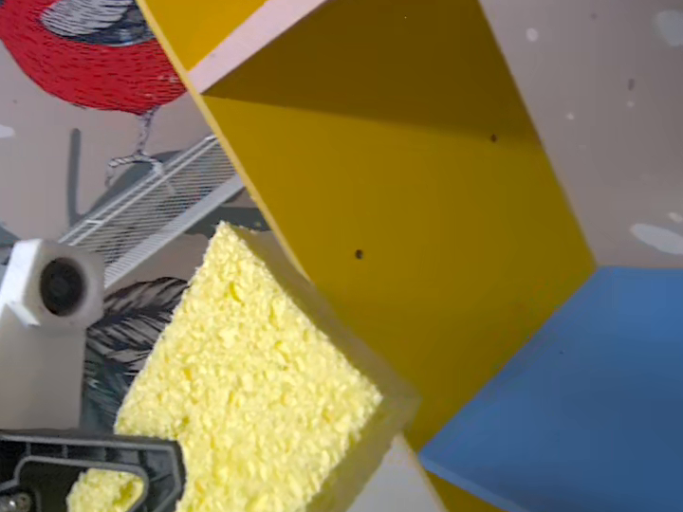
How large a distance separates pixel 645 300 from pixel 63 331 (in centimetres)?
36.4

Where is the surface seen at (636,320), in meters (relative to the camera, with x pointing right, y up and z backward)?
(0.186, -0.040, -0.424)

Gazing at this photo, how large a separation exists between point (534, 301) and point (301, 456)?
1.172ft

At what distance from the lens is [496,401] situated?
42.9cm

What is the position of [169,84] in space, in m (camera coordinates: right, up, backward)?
(-0.199, 0.182, -0.728)

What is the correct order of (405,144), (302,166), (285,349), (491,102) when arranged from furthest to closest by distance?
(491,102), (405,144), (302,166), (285,349)

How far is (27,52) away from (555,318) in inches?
22.38

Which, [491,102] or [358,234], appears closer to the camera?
[358,234]

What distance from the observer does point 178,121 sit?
73.3 cm

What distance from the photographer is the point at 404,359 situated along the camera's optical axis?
420mm

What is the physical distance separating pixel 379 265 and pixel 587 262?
0.594ft

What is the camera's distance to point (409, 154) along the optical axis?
42.2 centimetres

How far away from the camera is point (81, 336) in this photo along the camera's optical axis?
0.255 metres

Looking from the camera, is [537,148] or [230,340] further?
[537,148]

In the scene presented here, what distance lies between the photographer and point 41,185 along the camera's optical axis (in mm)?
658

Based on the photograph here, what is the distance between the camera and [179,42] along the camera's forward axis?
1.134 ft

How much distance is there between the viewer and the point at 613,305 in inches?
17.82

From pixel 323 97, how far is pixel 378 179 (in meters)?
0.059

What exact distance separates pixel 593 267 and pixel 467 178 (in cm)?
13.2

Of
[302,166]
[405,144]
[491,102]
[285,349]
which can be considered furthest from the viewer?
[491,102]

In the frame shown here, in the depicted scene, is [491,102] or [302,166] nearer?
[302,166]

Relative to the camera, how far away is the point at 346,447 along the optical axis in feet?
0.461

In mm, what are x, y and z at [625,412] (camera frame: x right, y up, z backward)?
(152, -81, -358)
